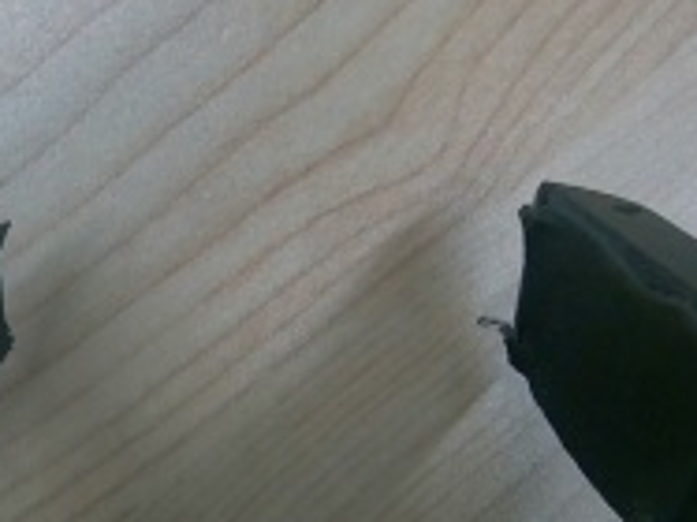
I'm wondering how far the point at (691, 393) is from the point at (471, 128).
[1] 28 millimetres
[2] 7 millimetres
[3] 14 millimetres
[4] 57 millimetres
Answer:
[4] 57 millimetres
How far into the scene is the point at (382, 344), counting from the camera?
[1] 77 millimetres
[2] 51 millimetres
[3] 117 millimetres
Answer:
[3] 117 millimetres
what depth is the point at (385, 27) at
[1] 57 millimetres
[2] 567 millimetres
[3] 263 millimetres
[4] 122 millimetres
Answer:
[4] 122 millimetres
